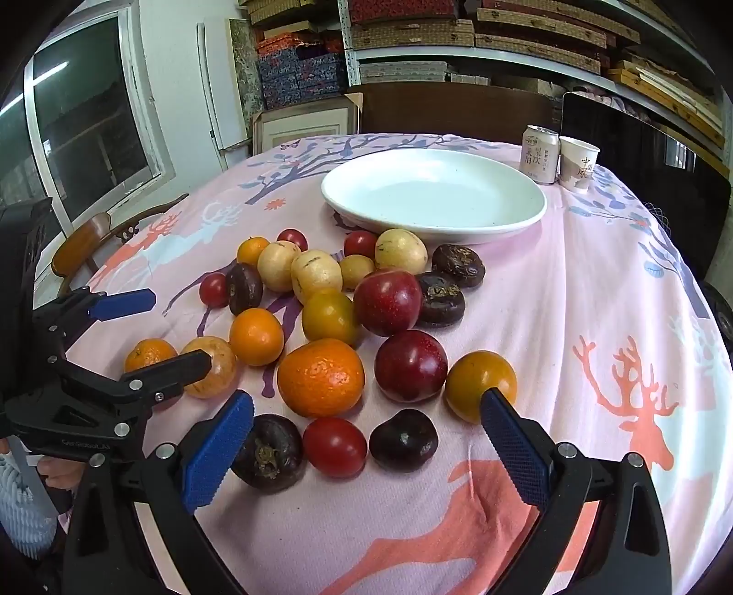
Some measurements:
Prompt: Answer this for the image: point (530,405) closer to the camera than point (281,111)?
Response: Yes

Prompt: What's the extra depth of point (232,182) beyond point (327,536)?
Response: 36 cm

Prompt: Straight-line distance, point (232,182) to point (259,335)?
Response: 45 cm

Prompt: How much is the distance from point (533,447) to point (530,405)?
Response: 8 cm

